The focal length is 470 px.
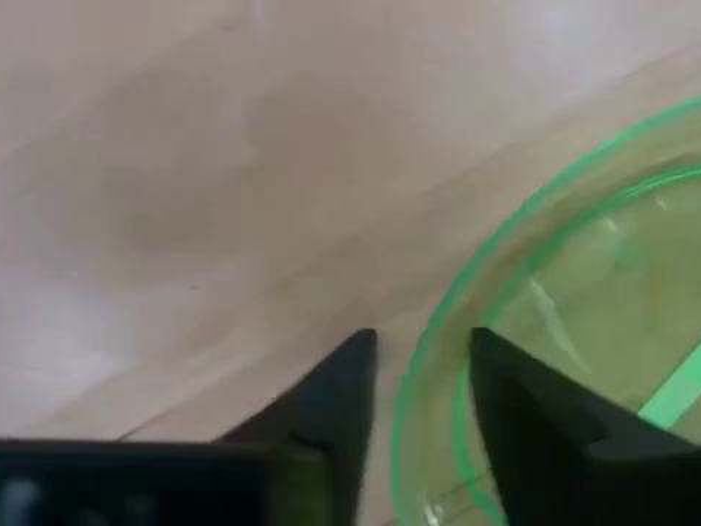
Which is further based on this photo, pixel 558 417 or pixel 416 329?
pixel 416 329

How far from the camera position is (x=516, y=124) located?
82 mm

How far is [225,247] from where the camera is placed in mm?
88

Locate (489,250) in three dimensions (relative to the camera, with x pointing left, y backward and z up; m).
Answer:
(-0.028, -0.092, 0.002)

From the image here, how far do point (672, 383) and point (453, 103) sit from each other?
83mm

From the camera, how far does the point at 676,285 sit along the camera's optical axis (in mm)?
94

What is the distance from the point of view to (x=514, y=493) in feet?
0.25

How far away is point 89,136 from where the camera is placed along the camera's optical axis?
0.262 ft

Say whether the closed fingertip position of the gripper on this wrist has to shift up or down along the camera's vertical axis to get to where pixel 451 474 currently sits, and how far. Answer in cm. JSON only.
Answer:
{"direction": "down", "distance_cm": 3.2}

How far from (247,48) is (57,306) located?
5.8 cm

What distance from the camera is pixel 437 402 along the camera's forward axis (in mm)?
106

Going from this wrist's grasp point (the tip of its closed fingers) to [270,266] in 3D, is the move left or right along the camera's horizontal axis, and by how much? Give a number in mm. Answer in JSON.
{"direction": "left", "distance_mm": 33}

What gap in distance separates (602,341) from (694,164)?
4.0cm

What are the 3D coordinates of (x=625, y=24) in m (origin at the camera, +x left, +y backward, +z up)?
(-0.046, -0.076, 0.040)

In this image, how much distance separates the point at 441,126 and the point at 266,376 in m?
0.06

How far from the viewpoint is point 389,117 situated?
0.08m

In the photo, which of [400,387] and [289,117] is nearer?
[289,117]

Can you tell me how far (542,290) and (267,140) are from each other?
0.06 meters

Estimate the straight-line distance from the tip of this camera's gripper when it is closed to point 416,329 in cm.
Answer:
1.3

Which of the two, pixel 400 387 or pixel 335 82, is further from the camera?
pixel 400 387

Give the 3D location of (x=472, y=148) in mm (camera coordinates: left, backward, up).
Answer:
(-22, -83, 20)

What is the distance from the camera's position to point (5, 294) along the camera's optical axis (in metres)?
0.09

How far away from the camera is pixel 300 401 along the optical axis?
6.9 cm

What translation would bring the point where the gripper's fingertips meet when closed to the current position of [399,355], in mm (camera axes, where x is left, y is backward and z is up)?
(8, 8, 0)
